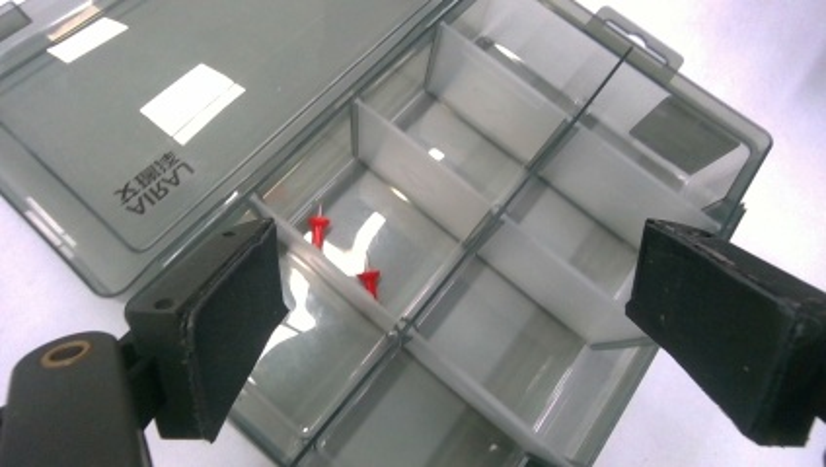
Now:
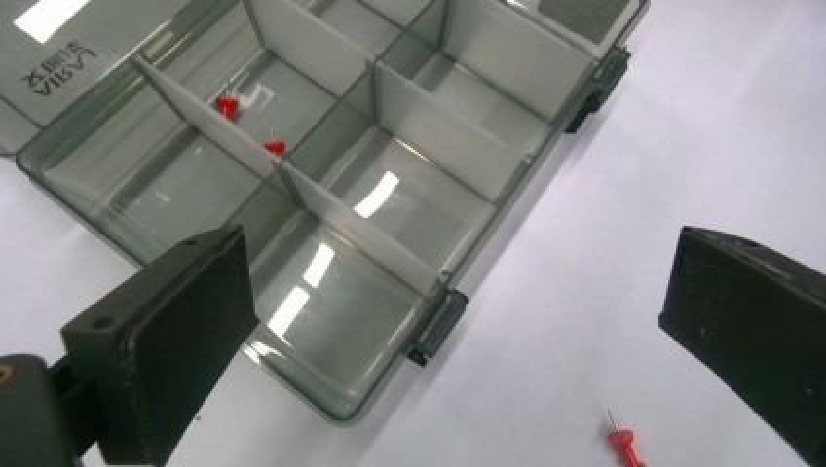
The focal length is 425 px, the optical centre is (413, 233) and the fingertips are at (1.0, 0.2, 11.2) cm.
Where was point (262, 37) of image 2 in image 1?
[356, 147]
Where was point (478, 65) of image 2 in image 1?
[569, 189]
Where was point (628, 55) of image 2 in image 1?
[743, 212]
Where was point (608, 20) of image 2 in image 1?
[708, 158]
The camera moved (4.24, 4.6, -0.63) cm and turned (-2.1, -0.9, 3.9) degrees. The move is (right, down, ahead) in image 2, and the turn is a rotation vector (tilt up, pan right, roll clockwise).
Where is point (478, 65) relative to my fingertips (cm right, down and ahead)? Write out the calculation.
Match in image 1: (569, 189)
Lens distortion: small
Corrected for the turn = (569, 189) rotated by (2.1, 0.9, -3.9) degrees = (573, 162)
Parallax in y = 162 − 65 = 97 px
Pixels from centre = 162 − 233 = -71 px
Depth = (focal length × move down − pixels from centre × move ahead) ÷ parallax = (425 × 4.6 − (-71) × (-0.63)) ÷ 97 = (1955 − 44.73) ÷ 97 = 1910.27 ÷ 97 = 19.7 cm
Right of the camera = (x − centre x) × depth ÷ focal length = (478 − 413) × 19.7 ÷ 425 = 3.0 cm
Down from the camera = (y − centre y) × depth ÷ focal length = (65 − 233) × 19.7 ÷ 425 = -7.8 cm
From the fingertips = (right, down, depth) − fingertips = (3.0, -7.8, 19.7) − (1.0, 0.2, 11.2) = (2.0, -8.0, 8.5) cm
If I closed now, would that point be between the fingertips? no
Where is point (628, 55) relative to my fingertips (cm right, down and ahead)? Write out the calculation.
Match in image 1: (743, 212)
Lens distortion: small
Corrected for the turn = (743, 212) rotated by (2.1, 0.9, -3.9) degrees = (752, 173)
Parallax in x = 752 − 628 = 124 px
Pixels from centre = 752 − 413 = 339 px
Depth = (focal length × move right − pixels from centre × move ahead) ÷ parallax = (425 × 4.24 − 339 × (-0.63)) ÷ 124 = (1802 − (-213.57)) ÷ 124 = 2015.57 ÷ 124 = 16.3 cm
Right of the camera ≈ 8.4 cm
Down from the camera ≈ -6.9 cm
From the fingertips = (right, down, depth) − fingertips = (8.4, -6.9, 16.3) − (1.0, 0.2, 11.2) = (7.4, -7.1, 5.1) cm
If I closed now, would that point be between the fingertips? no
